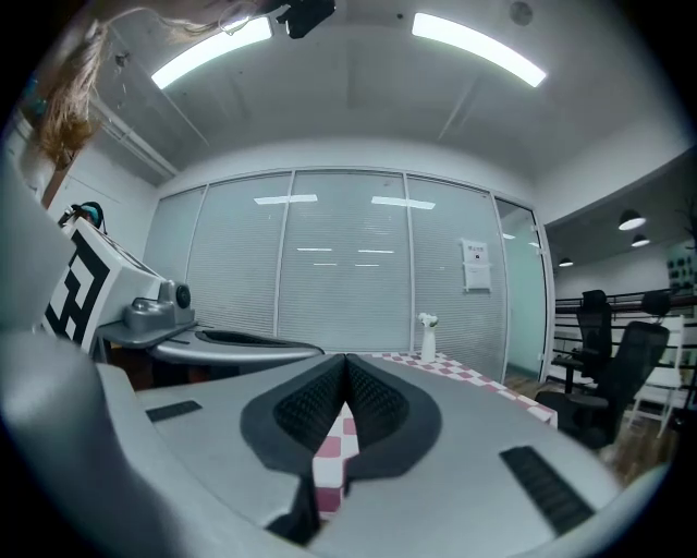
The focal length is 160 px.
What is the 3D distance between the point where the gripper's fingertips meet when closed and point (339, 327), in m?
1.173

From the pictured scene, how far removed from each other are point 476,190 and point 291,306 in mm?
2180

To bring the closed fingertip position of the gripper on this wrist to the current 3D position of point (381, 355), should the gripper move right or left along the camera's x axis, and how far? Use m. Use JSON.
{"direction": "right", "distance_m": 0.231}

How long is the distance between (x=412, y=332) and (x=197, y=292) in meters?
1.970

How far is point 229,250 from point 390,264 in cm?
143.5

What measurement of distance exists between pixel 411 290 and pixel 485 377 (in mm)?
788

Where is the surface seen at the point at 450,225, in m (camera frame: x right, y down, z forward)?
(0.923, -0.465, 1.346)

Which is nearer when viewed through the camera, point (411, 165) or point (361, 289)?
point (361, 289)

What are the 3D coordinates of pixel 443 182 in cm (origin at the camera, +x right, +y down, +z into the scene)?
(94.9, -94.3, 140.7)

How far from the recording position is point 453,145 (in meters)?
1.472

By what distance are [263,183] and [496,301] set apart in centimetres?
253.9

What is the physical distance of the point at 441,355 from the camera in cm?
101.1

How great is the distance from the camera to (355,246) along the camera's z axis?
4.305ft

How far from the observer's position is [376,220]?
1.346 metres

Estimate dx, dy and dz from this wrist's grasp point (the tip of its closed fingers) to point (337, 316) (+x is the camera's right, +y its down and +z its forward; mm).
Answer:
(-94, 263, 1129)

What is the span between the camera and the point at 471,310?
1245 mm

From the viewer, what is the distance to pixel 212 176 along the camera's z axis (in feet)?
4.636

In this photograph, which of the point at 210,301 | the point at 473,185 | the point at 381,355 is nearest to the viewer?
the point at 381,355

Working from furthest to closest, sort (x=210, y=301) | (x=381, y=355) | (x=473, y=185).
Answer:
(x=473, y=185), (x=210, y=301), (x=381, y=355)

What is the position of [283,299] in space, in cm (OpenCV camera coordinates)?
(-52.9, 18.9, 124.8)

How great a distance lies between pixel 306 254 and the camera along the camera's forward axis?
129.9 centimetres

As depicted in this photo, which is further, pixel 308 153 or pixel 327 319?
pixel 308 153

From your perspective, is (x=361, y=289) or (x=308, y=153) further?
(x=308, y=153)

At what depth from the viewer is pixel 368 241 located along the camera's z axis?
1.320m

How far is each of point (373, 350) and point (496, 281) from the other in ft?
4.377

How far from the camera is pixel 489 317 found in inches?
48.56

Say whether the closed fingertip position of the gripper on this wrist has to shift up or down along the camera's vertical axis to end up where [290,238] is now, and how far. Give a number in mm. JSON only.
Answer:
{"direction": "up", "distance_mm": 366}
